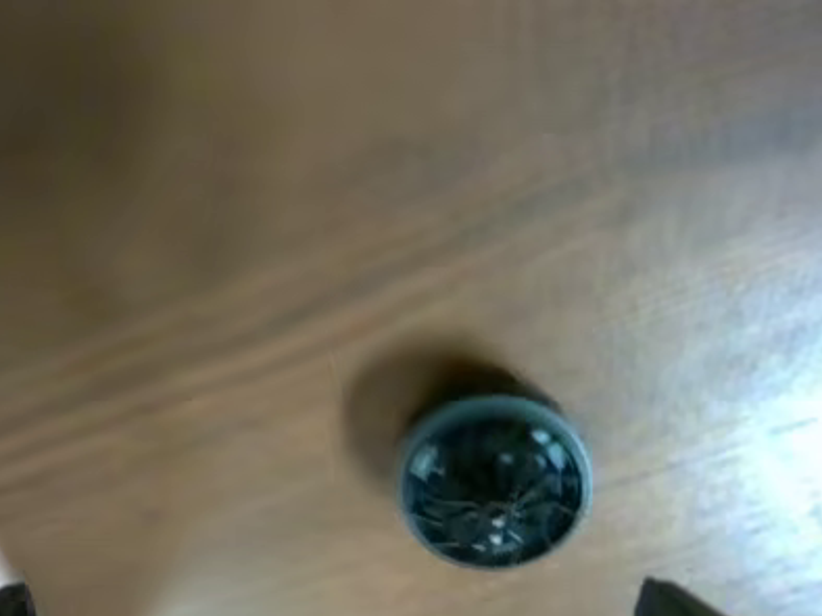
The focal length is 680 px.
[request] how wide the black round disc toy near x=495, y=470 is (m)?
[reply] 0.050 meters
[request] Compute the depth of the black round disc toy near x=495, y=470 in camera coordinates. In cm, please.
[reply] 17.6 centimeters
